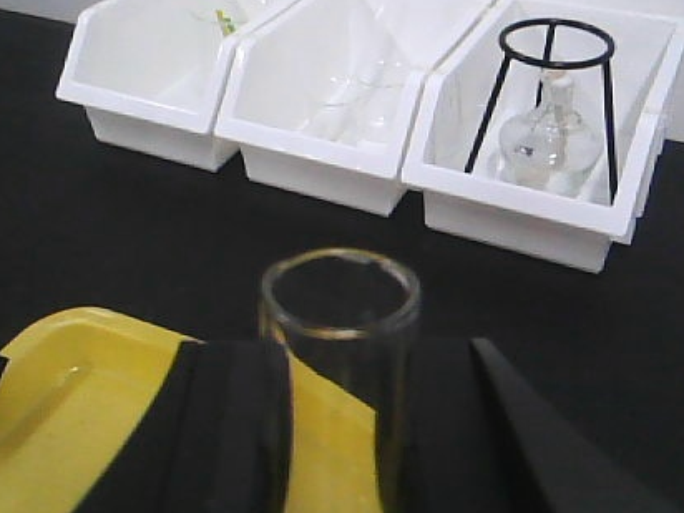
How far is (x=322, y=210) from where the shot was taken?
656 millimetres

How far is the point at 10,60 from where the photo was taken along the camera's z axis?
2.921 feet

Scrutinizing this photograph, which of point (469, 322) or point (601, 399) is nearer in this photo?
point (601, 399)

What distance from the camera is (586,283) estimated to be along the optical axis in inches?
22.88

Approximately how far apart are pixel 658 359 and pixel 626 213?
0.09 meters

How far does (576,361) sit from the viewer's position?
52.4cm

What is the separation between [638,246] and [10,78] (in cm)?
64.3

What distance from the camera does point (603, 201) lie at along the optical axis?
0.63 metres

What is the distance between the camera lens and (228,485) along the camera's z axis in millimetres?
89

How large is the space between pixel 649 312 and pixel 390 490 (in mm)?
500

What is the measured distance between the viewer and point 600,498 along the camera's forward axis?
0.08 metres

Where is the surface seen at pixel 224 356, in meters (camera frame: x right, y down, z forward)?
(-0.016, 0.014, 0.116)

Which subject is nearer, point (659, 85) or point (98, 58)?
point (659, 85)

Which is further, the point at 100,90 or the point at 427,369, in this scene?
the point at 100,90

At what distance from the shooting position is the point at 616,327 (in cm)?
54.6

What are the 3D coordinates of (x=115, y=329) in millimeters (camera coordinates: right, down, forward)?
(-138, 44, 506)

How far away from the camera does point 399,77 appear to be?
2.561ft

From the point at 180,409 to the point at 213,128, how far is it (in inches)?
22.11

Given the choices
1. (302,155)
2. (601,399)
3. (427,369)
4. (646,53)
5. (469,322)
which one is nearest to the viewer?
(427,369)

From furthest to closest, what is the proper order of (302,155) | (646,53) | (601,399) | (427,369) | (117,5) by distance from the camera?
(117,5) → (646,53) → (302,155) → (601,399) → (427,369)

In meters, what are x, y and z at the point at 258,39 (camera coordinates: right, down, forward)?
(-0.067, -0.175, 0.646)

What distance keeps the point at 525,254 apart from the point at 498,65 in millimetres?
148

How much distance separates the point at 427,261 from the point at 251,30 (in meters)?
0.24
